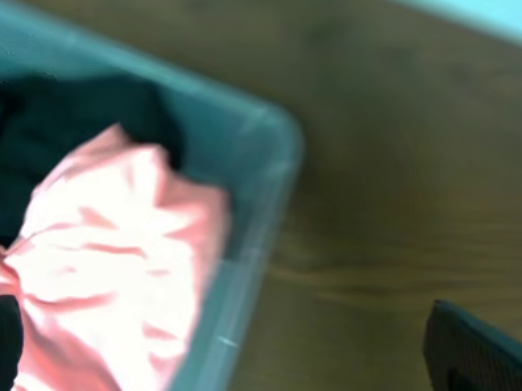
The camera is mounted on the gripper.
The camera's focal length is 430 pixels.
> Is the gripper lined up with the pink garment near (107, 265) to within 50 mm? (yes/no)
no
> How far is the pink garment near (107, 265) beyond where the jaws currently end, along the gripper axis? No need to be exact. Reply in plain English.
In the pointing direction, the distance still to close between the jaws and the pink garment near (107, 265) is 13 cm.
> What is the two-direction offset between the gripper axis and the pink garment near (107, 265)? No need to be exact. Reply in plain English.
In the end effector's frame, pointing the fingers straight at the pink garment near (107, 265) calls for a shift of 7 cm left and 8 cm down.
